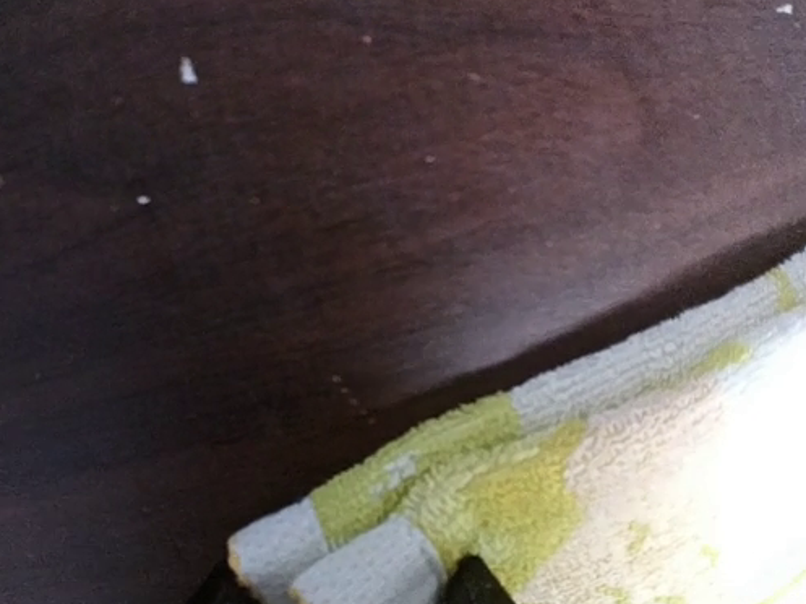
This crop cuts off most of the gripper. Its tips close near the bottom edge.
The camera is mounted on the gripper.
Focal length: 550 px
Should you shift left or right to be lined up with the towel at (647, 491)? From what I can see, right.
